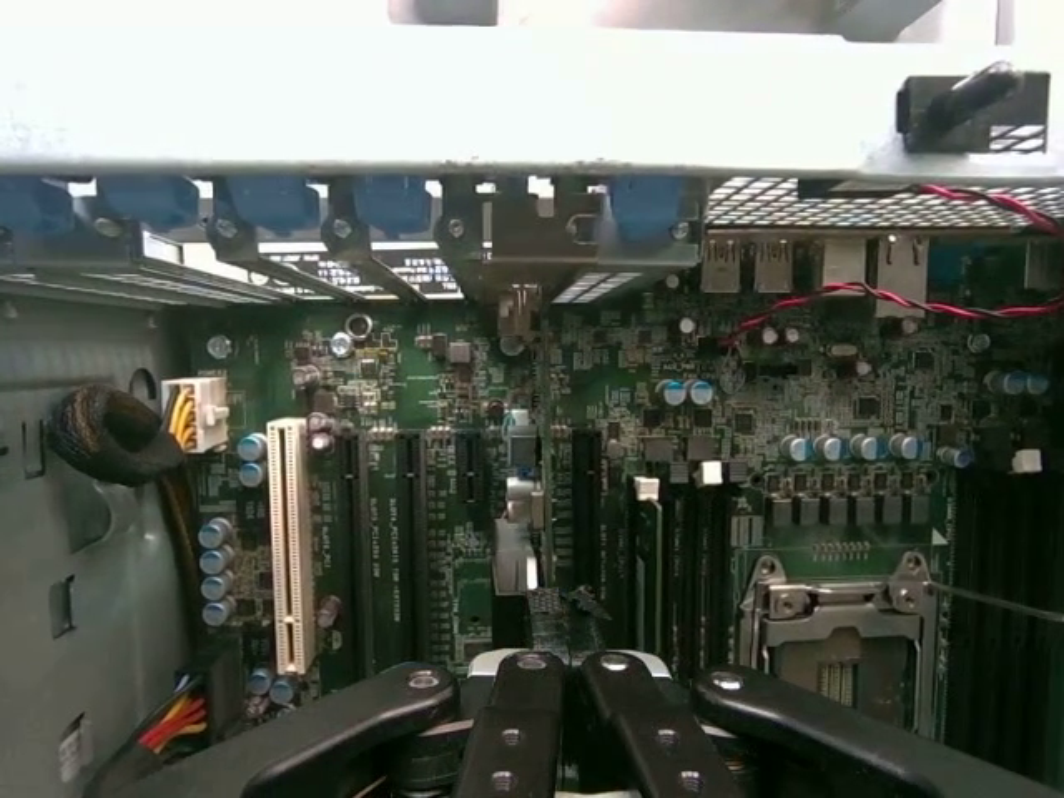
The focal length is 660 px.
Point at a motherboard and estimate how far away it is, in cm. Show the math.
Position in the image: (725, 486)
Endpoints: (196, 472), (954, 491)
Span in pixels = √((954 − 196)² + (491 − 472)²) = 758 px
Real span ≈ 27.5 cm
Depth = focal length × real span ÷ span in pixels = 660 × 27.5 ÷ 758 = 23.9 cm
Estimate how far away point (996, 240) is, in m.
0.21
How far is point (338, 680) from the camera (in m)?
0.23
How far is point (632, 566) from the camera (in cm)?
23.4
